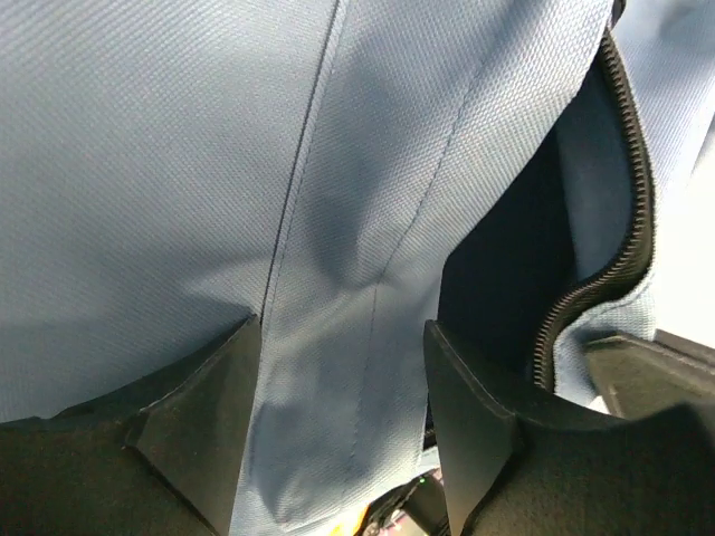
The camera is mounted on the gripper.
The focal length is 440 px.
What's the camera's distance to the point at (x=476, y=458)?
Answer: About 8 centimetres.
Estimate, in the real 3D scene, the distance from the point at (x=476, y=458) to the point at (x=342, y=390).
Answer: About 9 centimetres.
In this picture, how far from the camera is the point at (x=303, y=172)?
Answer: About 12 centimetres.
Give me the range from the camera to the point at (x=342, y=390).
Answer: About 17 centimetres.
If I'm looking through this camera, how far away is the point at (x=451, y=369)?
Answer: About 10 centimetres.
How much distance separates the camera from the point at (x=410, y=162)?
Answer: About 12 centimetres.
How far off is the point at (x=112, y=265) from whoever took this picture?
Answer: About 10 centimetres.
